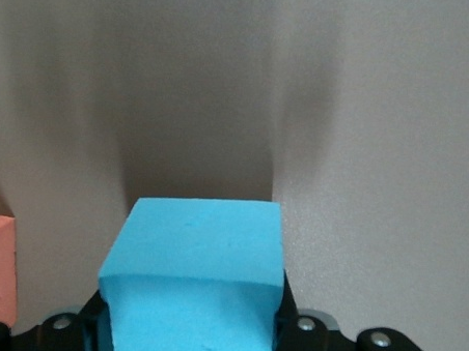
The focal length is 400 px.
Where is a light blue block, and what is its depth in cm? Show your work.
Location: (192, 271)
Edge pixels: (103, 296), (281, 296)
Size in pixels = 281 - 103 = 178 px
Actual size ≈ 5.6 cm
Distance = focal length × actual size / size in pixels = 400 × 5.6 / 178 = 12.6 cm
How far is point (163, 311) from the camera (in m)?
0.126
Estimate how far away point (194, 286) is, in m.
0.123
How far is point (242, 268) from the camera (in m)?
0.127
